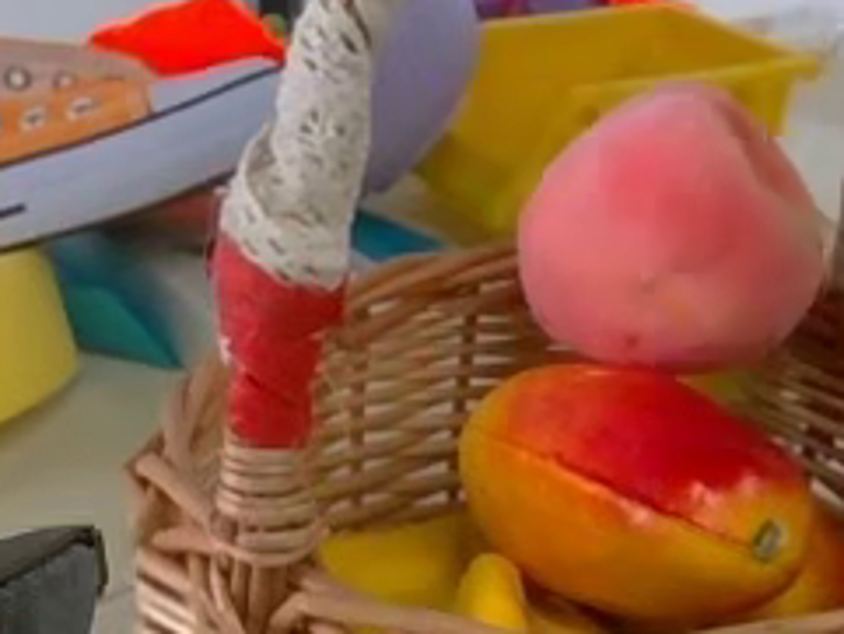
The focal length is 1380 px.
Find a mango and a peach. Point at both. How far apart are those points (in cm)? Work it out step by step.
Mango: at (635, 499), depth ≈ 27.2 cm
Peach: at (667, 236), depth ≈ 29.4 cm
Offset in the image plane ≈ 5.7 cm
Depth offset = 29.4 - 27.2 = 2.2 cm
Straight-line distance = √(offset in the image plane² + depth offset²) = √(5.7² + 2.2²) = 6.1 cm
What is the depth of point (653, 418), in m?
0.284
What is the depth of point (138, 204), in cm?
50.2
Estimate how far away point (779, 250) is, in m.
0.298
